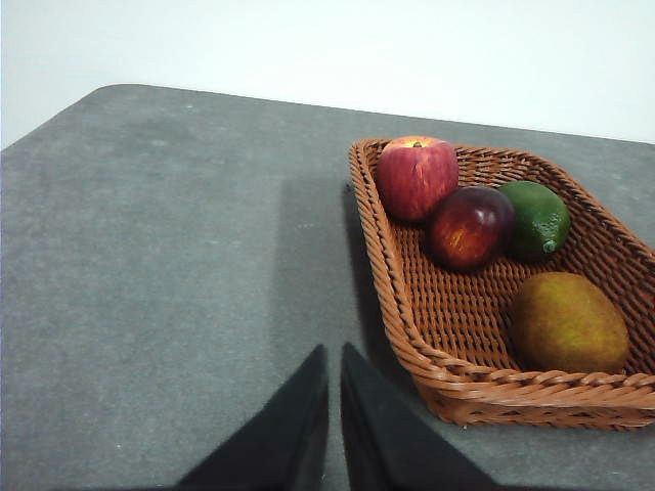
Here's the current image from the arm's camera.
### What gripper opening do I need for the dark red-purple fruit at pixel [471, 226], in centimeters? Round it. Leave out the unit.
6

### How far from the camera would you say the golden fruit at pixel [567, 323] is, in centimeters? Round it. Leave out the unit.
25

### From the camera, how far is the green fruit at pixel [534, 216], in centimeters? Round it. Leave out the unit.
35

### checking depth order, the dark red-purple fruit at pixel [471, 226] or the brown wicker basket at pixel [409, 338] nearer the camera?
brown wicker basket

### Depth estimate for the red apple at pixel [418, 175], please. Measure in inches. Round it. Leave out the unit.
14

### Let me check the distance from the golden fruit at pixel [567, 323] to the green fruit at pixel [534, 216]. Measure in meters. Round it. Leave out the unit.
0.12

